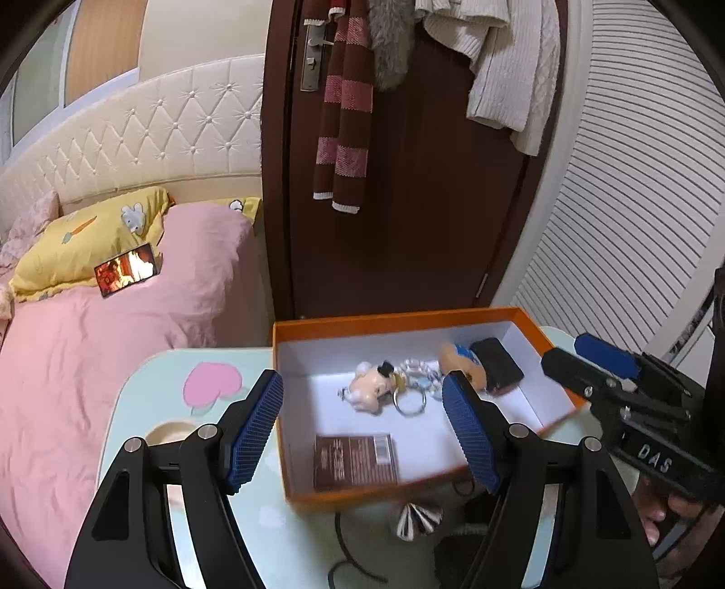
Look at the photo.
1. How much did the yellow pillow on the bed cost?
Can't tell from the photo
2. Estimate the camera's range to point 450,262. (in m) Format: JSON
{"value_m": 0.882}
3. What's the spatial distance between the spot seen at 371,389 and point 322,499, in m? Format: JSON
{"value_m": 0.108}
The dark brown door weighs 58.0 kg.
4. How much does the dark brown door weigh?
58.0 kg
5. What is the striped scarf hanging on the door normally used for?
Keeping the neck warm
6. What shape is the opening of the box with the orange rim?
Rectangular
